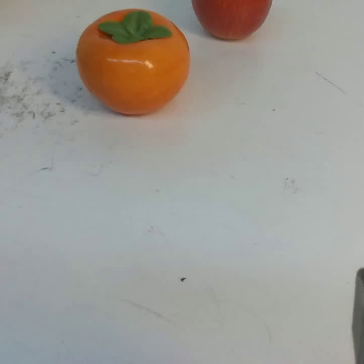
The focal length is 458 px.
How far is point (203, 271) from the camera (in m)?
0.260
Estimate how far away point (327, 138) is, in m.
0.364
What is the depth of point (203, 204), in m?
0.299
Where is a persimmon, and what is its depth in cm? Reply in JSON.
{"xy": [132, 66], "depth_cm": 32.1}
